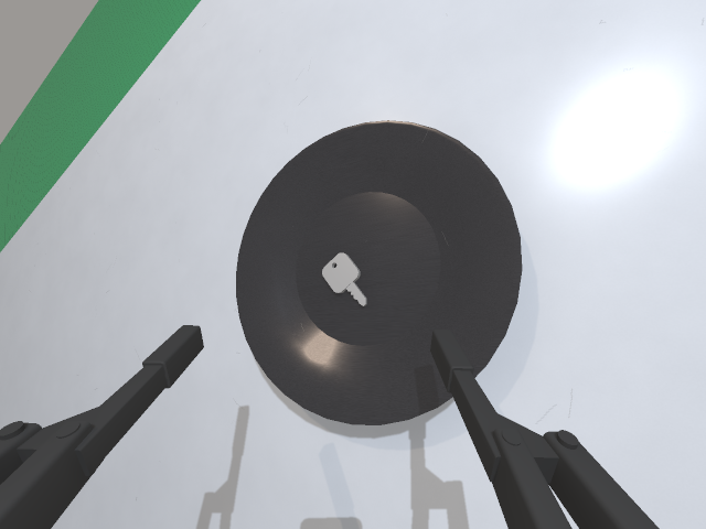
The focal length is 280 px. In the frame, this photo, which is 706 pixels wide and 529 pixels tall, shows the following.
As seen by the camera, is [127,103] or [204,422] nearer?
[204,422]

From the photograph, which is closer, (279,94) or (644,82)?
(644,82)

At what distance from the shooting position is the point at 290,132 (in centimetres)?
25.4

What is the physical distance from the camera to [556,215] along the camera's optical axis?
157 millimetres

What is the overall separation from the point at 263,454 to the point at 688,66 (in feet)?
1.142

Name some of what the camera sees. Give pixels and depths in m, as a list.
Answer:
- key (344, 277): 0.197 m
- plate (407, 260): 0.183 m

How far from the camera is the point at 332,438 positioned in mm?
188

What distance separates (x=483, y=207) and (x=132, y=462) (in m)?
0.373

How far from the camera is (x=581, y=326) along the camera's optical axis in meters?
0.143

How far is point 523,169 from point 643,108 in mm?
61

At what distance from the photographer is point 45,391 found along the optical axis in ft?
1.159

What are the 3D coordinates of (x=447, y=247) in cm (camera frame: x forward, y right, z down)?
(17.2, 5.8, -1.1)

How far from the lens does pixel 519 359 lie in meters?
0.152

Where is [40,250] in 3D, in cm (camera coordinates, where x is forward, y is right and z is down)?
(43.4, -48.7, -2.1)

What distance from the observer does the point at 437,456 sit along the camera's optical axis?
16.0 cm

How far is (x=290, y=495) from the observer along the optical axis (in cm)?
19.3

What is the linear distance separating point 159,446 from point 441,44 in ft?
1.346
